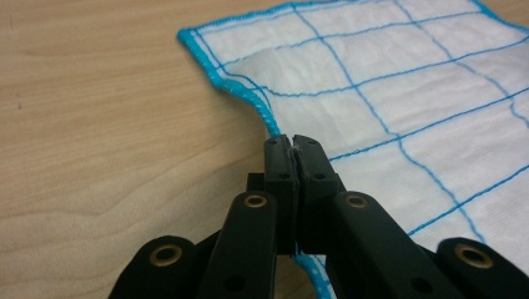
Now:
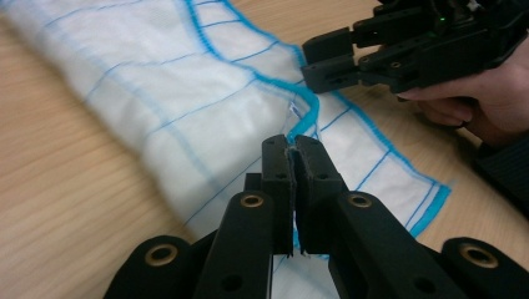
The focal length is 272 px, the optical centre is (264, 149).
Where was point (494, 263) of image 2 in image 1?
on the gripper
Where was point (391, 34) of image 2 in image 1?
out of view
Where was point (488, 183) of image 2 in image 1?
out of view
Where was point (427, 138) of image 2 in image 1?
out of view
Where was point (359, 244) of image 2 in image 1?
on the gripper
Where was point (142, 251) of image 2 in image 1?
on the gripper
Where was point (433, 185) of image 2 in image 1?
out of view
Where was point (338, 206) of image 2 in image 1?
on the gripper
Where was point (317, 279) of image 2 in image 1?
out of view
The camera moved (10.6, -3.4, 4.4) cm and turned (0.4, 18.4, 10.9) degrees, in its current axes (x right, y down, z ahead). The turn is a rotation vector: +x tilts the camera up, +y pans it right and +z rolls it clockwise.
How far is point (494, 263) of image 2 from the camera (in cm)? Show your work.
Match in image 1: it moves with the camera, so can't triangulate
Estimated depth ≈ 5.4 cm
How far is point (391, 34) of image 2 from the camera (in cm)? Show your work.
Match in image 1: out of view, so can't triangulate
Estimated depth ≈ 20.4 cm
